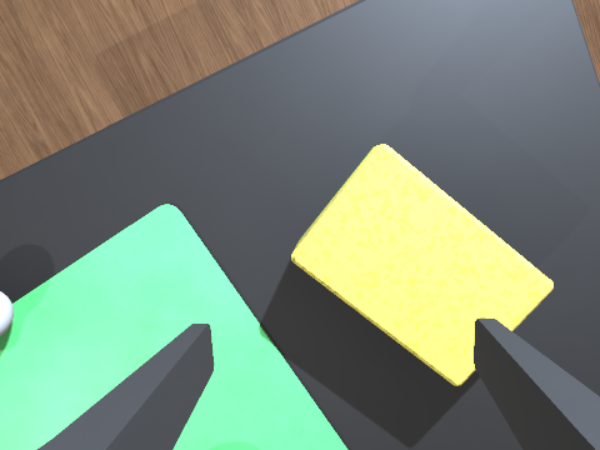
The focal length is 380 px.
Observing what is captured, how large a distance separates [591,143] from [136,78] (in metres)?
1.145

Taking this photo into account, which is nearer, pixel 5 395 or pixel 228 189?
pixel 228 189

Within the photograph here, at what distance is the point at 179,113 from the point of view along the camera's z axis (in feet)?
0.666

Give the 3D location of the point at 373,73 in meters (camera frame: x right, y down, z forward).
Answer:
(0.037, -0.075, 0.188)

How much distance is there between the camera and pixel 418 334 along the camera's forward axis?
0.569 ft

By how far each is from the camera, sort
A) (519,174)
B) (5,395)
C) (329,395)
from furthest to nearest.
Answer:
(5,395) > (329,395) > (519,174)

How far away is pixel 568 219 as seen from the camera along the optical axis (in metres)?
0.190

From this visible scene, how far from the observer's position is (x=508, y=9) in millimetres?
176

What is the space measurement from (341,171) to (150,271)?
0.118m

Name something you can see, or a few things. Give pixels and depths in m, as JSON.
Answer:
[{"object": "sponge", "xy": [418, 263], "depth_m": 0.168}]

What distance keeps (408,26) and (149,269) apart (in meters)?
0.184

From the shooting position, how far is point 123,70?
109.7cm

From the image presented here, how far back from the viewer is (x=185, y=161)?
0.207 metres

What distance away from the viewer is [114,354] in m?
0.231

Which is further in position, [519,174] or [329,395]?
[329,395]

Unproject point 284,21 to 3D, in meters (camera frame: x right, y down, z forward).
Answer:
(-0.039, -0.537, 1.024)

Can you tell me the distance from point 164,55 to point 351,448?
1.107 metres

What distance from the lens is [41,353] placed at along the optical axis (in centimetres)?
23.5
